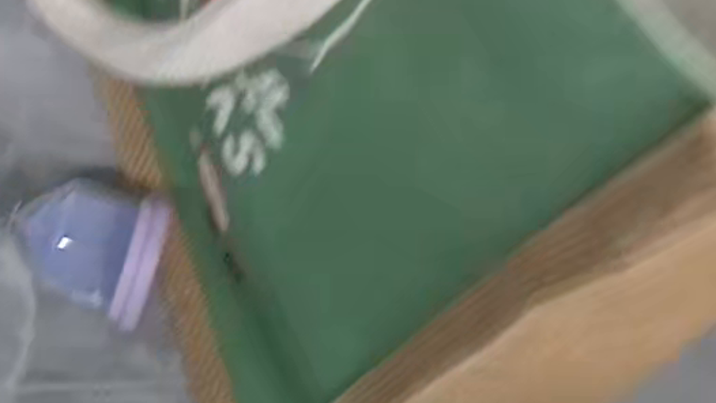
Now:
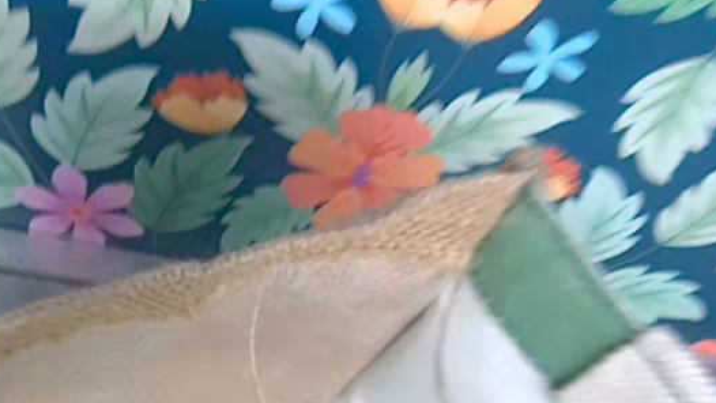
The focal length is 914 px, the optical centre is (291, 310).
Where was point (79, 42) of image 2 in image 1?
out of view
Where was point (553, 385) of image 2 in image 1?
out of view
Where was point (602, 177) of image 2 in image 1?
out of view
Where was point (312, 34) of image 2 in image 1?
out of view
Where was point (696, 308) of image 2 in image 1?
out of view
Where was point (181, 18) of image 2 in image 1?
out of view
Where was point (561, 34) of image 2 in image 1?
out of view
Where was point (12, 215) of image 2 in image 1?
out of view
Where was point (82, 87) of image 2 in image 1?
out of view
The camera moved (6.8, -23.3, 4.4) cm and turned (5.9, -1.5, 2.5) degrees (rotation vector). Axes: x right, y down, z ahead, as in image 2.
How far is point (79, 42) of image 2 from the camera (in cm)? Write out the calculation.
Match in image 1: out of view, so can't triangulate
Depth ≈ 35.7 cm
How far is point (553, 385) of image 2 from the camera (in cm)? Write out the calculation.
Match in image 1: out of view, so can't triangulate
Depth ≈ 22.5 cm
